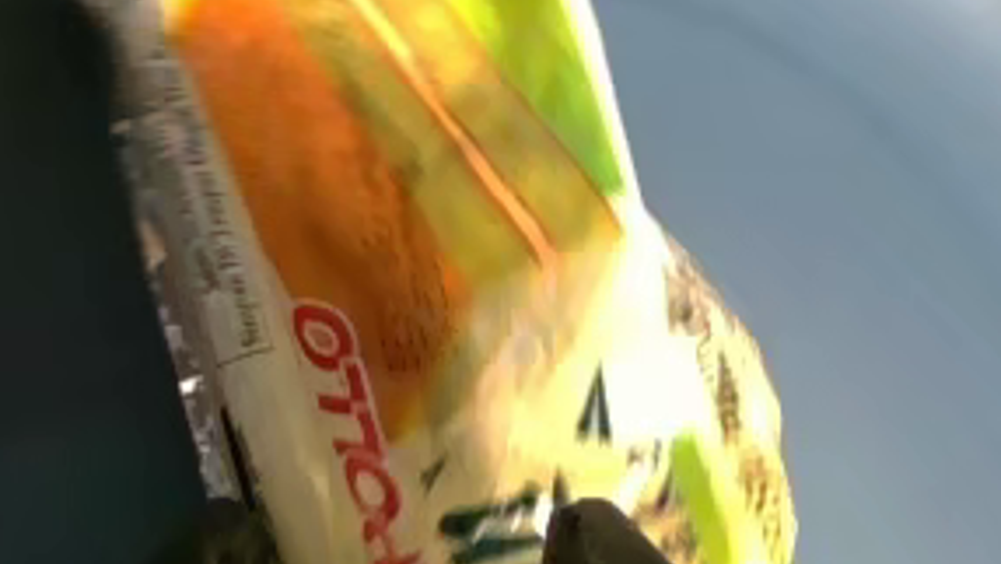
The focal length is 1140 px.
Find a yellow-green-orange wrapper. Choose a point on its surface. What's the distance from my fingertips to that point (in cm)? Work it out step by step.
Where the fingertips would meet: pixel (385, 560), depth ≈ 9.5 cm
Yellow-green-orange wrapper: pixel (470, 352), depth ≈ 10.2 cm
Ahead = object depth - fingertip depth = 10.2 - 9.5 = 0.7 cm
Right of the fingertips ≈ 0.8 cm
Down from the fingertips ≈ -1.6 cm
Total distance = √(ahead² + right² + down²) = √(0.7² + 0.8² + (-1.6)²) = 1.9 cm
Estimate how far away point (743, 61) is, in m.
0.133
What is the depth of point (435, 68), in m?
0.111
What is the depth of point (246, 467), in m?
0.093
